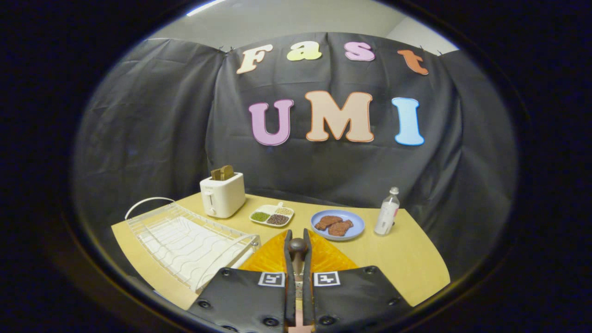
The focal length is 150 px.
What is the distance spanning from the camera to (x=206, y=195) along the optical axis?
1.681ft

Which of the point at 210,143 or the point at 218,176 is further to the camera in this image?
the point at 210,143

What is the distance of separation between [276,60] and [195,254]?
3.951 feet

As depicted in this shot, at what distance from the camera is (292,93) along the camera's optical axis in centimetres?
74.2

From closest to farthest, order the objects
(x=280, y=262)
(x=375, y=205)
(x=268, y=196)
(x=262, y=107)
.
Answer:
(x=280, y=262) → (x=375, y=205) → (x=262, y=107) → (x=268, y=196)

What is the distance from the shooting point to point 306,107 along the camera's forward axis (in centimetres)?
73.1

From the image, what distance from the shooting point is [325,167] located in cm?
76.6

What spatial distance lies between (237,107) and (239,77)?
299 mm

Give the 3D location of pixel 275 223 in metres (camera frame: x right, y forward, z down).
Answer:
(-0.083, 0.512, 0.210)

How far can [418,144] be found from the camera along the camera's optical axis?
1.872ft

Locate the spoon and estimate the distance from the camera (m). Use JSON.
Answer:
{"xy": [298, 246], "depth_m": 0.101}

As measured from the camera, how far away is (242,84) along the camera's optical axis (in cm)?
84.2

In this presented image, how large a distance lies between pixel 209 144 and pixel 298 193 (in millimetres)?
801

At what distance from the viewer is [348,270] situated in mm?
64

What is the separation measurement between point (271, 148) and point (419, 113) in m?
0.861

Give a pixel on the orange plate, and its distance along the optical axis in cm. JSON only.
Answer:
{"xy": [273, 259], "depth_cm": 8.7}

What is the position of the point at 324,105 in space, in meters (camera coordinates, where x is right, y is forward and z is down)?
(0.131, 0.696, -0.394)

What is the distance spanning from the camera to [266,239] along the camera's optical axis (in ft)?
1.446

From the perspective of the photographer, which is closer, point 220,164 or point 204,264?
point 204,264
